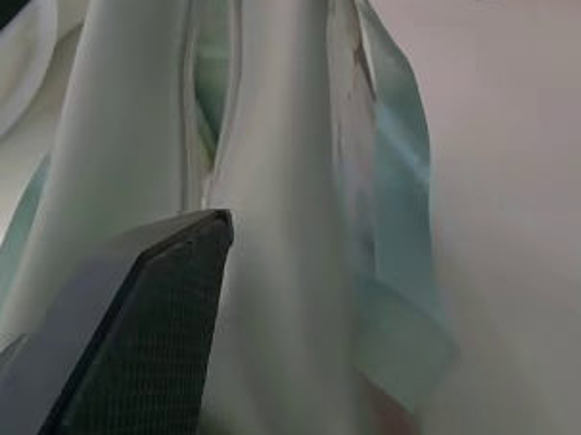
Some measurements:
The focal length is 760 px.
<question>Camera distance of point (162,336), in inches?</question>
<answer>3.2 inches.</answer>
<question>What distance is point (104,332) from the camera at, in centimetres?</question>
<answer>7.0 centimetres.</answer>
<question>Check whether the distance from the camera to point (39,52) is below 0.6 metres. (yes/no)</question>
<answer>Yes.</answer>
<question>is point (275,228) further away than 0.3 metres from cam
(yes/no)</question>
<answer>No.</answer>
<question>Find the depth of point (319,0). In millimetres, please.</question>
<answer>184 millimetres.</answer>
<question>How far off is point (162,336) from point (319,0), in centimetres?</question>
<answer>12.3 centimetres.</answer>
